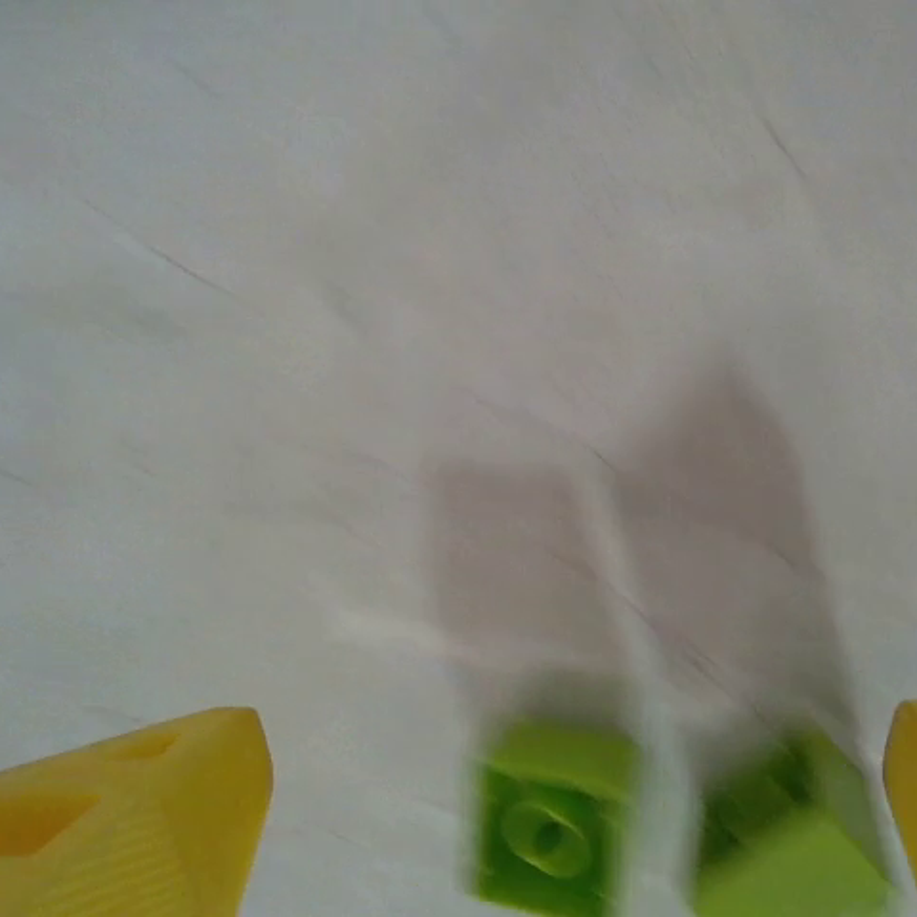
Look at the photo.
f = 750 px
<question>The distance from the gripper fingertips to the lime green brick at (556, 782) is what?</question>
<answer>About 63 mm from the lime green brick at (556, 782).</answer>
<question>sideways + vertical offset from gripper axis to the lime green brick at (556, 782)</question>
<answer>To line the gripper up with the lime green brick at (556, 782) in its own frame, it should move 3 mm left and 50 mm down.</answer>
